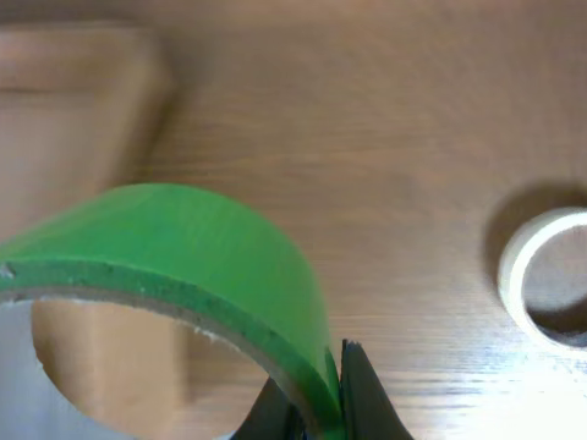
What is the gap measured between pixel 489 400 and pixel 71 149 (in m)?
0.324

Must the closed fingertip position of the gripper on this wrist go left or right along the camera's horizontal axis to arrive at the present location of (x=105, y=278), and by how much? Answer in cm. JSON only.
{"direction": "left", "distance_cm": 3.7}

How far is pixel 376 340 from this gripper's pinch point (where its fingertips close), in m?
0.192

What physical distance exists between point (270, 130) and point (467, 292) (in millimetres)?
172

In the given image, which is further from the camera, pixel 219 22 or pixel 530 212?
pixel 219 22

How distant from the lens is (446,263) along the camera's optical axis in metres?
0.258

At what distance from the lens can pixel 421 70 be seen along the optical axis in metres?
0.247

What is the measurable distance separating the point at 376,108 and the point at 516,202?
11.0cm

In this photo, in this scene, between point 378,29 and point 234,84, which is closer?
point 378,29

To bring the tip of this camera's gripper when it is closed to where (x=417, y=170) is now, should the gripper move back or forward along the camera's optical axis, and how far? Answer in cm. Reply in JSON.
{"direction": "forward", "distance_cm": 16.0}

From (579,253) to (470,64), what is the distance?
0.464 feet

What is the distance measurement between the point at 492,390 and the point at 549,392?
1.50 inches

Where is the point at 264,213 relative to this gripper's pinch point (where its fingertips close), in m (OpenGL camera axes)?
(-0.027, 0.039, -0.182)

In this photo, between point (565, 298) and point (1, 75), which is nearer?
point (565, 298)

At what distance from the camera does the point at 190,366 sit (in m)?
0.301

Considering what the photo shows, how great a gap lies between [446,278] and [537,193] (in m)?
0.080

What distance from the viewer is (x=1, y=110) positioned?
10.89 inches

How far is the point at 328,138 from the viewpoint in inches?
10.36

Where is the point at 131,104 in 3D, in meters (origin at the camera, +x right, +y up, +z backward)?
(-0.104, 0.075, -0.265)

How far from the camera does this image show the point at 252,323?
0.225 feet

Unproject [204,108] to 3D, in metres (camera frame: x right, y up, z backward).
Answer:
(-0.060, 0.076, -0.276)

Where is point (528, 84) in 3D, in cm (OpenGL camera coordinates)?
(14.8, 8.5, -23.6)

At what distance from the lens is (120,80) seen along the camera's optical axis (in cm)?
26.1

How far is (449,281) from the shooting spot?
0.260 m

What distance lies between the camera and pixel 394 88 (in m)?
0.252
